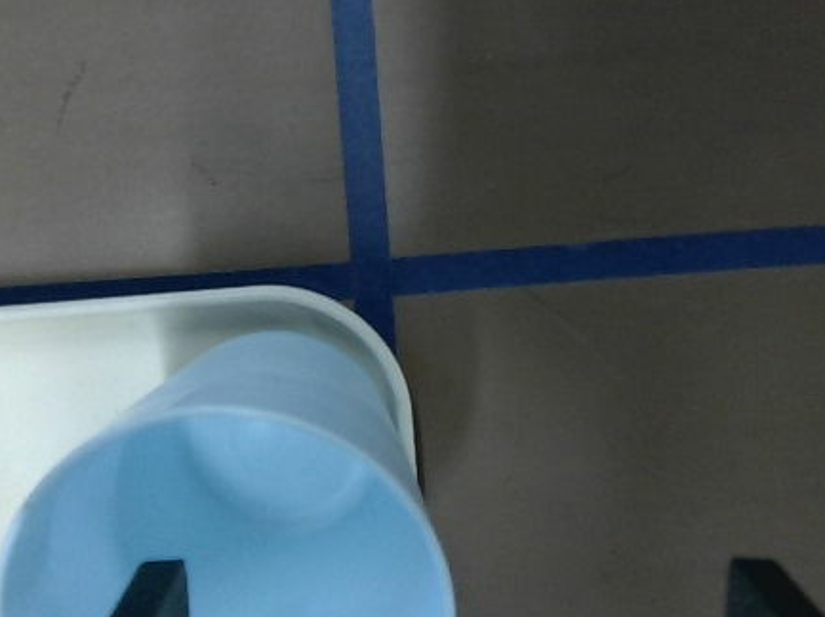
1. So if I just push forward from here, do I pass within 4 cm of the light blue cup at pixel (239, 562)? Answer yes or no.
no
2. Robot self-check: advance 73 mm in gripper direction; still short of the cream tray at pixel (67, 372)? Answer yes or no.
no
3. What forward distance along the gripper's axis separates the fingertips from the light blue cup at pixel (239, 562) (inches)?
approximately 1.5 in
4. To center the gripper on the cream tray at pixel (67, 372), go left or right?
left
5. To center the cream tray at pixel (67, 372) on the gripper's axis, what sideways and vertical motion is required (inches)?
3.6 in left, 1.0 in up
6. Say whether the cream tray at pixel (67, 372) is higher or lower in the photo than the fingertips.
higher
